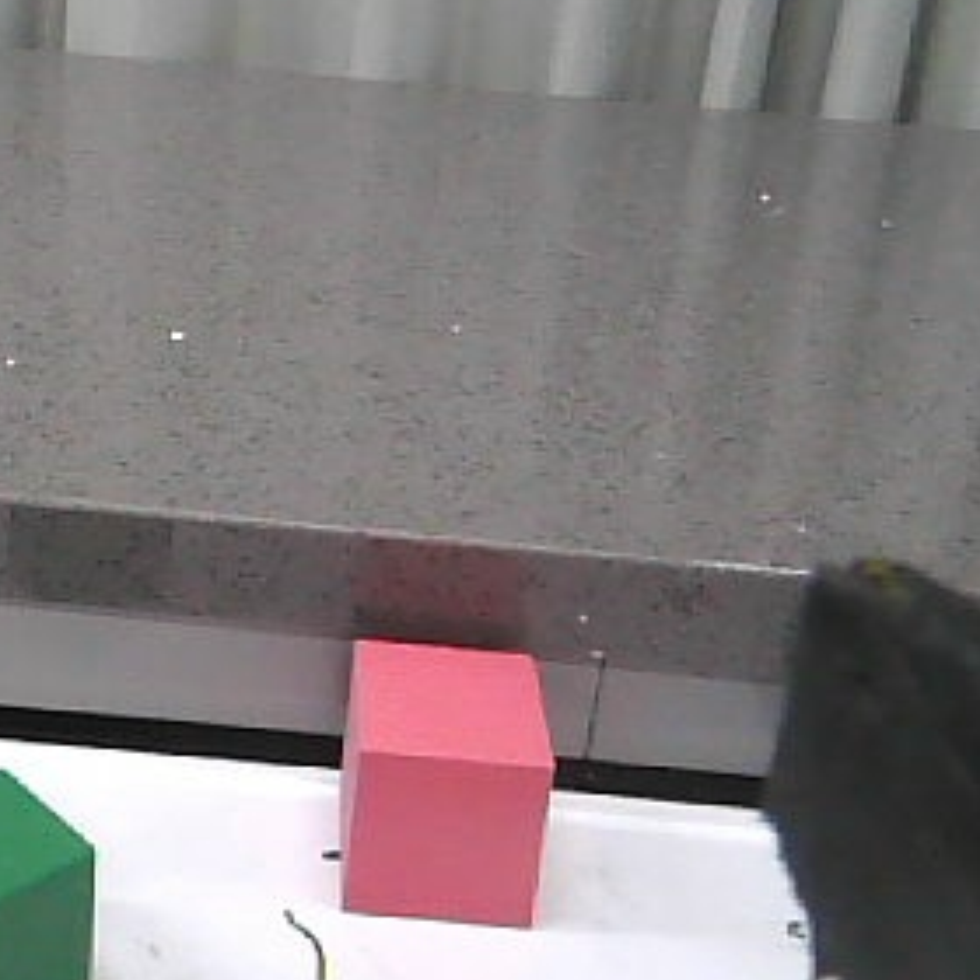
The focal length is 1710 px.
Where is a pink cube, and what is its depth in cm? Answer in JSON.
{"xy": [442, 782], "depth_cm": 51.8}
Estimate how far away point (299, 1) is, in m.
1.179
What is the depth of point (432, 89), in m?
1.154
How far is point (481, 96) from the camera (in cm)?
114.3
